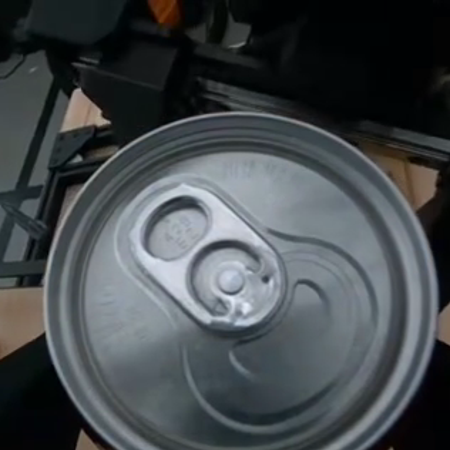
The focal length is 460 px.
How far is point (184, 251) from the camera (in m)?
0.078
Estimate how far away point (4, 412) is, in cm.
6.5
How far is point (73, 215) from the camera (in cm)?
8.0
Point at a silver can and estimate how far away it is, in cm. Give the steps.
Pixel: (244, 305)
Edge pixels: (70, 213), (406, 403)
Size in pixels = √((406 - 70)² + (403 - 213)²) = 386 px
Physical size ≈ 6.2 cm
Distance = focal length · physical size / size in pixels = 460 · 6.2 / 386 = 7.4 cm
